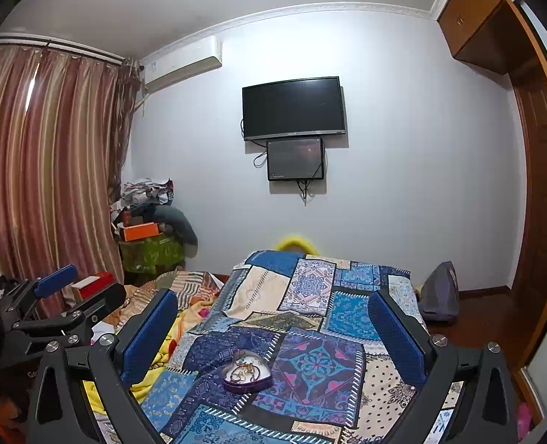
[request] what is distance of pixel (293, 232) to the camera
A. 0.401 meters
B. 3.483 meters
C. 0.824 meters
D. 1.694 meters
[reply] D.
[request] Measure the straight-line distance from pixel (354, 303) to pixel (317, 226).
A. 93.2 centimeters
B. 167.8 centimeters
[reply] A.
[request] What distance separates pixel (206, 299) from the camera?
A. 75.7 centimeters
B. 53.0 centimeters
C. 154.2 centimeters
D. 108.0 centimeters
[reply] D.
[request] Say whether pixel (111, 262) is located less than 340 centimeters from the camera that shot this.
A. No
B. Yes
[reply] B.
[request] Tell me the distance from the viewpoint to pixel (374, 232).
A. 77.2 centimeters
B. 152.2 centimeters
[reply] B.
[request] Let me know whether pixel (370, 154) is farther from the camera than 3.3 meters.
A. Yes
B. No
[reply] B.
